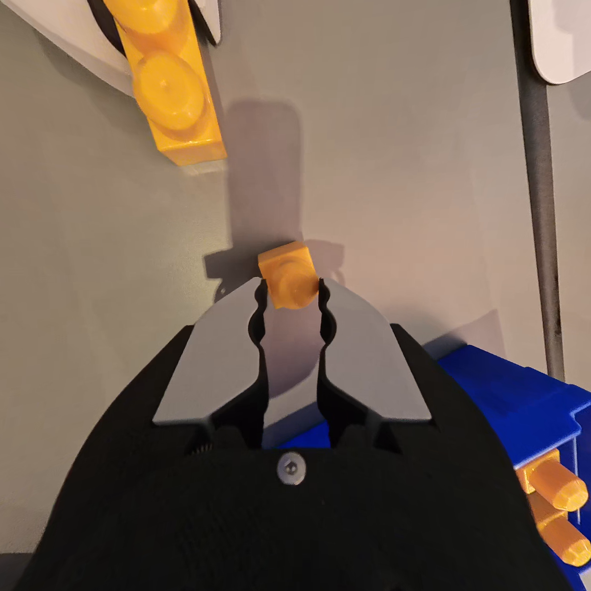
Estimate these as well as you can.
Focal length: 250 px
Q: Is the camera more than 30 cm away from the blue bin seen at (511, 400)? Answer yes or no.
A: No
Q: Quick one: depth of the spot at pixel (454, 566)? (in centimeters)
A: 3.9 cm
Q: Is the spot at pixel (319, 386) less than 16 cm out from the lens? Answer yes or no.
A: Yes
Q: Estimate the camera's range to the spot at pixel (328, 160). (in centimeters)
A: 17.1 cm
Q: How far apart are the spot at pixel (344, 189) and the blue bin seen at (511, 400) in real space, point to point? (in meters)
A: 0.189 m
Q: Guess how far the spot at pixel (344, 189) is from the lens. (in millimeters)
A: 179 mm
